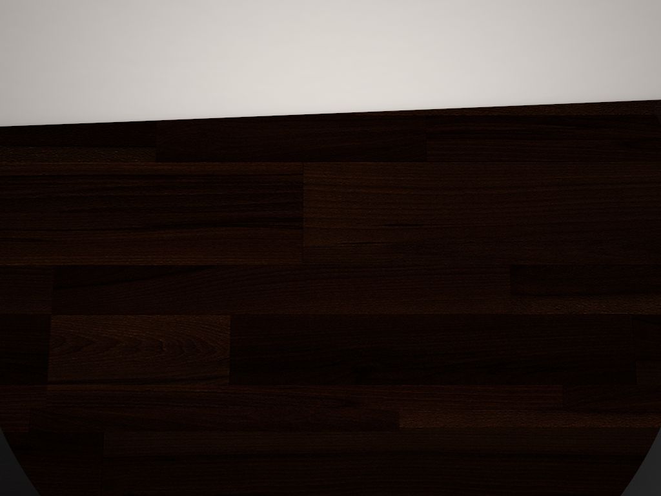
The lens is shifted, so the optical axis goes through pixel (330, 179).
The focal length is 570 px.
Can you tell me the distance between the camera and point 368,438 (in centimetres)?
46

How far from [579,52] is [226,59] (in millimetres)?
169

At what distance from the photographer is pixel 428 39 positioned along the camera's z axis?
248 mm

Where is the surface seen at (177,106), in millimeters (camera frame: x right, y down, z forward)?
(-92, -44, 344)

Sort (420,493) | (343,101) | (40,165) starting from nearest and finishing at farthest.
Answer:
(343,101) → (420,493) → (40,165)

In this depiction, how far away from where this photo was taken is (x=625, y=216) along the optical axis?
477 mm

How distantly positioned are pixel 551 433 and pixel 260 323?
0.25 metres

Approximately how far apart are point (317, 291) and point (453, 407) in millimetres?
143

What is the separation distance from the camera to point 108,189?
1.57ft

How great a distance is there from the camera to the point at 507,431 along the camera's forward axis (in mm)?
457

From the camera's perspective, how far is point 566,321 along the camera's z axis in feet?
1.53

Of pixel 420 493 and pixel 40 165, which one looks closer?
pixel 420 493

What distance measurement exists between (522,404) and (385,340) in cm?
12

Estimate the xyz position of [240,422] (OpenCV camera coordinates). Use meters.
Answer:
(-0.07, 0.19, 0.46)

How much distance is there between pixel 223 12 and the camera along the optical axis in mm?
211

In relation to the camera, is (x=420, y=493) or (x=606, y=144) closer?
(x=420, y=493)

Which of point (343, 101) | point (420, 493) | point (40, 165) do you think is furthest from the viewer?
point (40, 165)

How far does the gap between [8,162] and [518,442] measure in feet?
1.58

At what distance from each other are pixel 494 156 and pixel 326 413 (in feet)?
0.83

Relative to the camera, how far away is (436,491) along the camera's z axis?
451mm

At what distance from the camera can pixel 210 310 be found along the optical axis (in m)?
0.47

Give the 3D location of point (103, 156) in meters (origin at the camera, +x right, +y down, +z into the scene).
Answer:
(-0.19, -0.02, 0.48)

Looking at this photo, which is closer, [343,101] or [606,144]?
[343,101]
